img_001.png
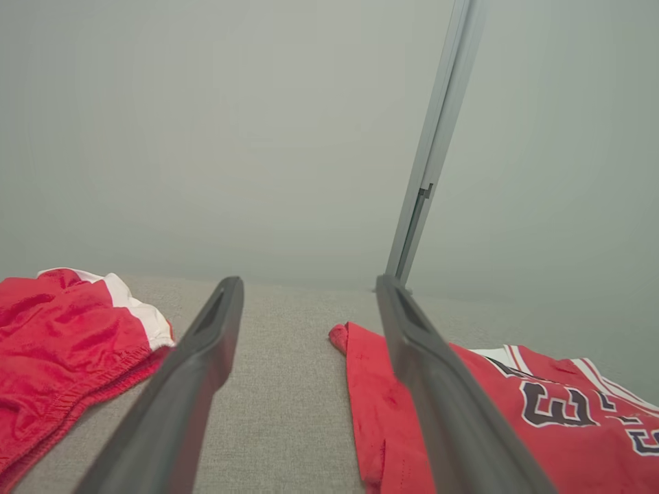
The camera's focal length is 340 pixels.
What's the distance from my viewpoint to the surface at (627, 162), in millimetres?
About 813 millimeters

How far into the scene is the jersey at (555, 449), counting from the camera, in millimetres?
About 242 millimeters

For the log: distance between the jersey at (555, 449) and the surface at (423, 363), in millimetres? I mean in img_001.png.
About 257 millimeters

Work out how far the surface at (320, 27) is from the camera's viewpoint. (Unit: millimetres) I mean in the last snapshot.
About 625 millimeters

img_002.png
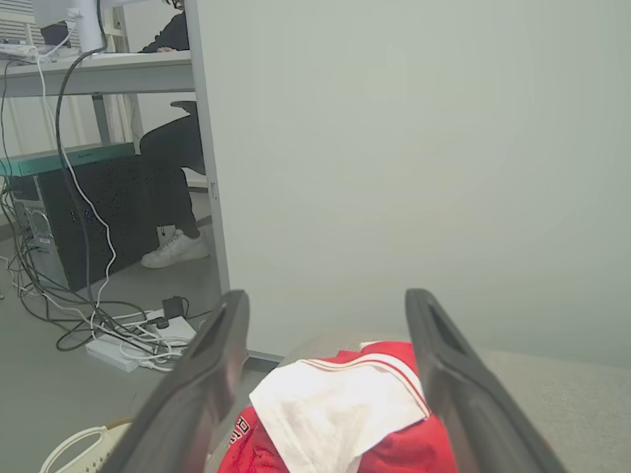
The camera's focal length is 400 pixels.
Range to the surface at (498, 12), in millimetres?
About 621 millimeters

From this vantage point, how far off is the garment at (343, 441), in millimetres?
About 261 millimeters

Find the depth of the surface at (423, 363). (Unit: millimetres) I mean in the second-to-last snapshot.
About 73 millimeters

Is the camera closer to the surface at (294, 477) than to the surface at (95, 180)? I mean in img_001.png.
Yes

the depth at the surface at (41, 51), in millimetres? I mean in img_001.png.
About 565 millimeters

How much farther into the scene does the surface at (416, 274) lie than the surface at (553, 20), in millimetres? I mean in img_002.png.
About 188 millimeters

